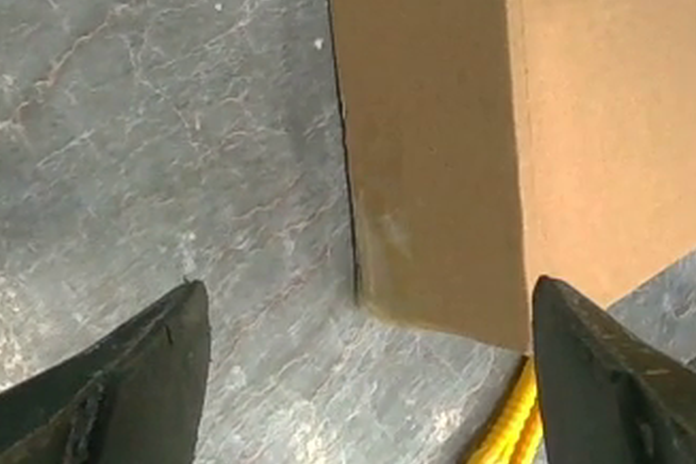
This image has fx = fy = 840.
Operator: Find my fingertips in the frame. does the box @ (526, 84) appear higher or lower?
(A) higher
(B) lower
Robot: A
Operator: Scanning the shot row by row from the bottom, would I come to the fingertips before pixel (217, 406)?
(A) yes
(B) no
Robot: B
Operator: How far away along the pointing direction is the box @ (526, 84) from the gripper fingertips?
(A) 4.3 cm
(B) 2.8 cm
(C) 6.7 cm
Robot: C
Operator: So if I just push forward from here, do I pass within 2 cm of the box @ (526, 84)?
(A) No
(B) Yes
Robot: A
